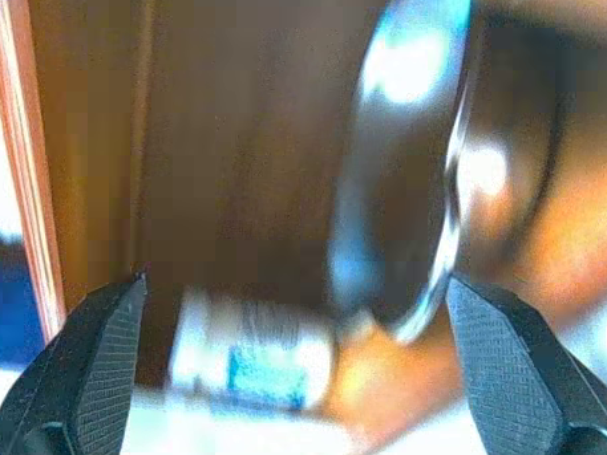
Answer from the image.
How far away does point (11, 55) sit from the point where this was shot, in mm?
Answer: 119 mm.
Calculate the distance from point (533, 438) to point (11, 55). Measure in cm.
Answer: They're about 13.2 cm apart.
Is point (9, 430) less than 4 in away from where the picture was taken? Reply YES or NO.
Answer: YES
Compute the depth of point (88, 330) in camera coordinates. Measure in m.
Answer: It's roughly 0.080 m from the lens.
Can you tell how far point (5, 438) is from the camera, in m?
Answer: Roughly 0.062 m.
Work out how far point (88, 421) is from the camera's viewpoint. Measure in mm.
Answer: 69 mm.
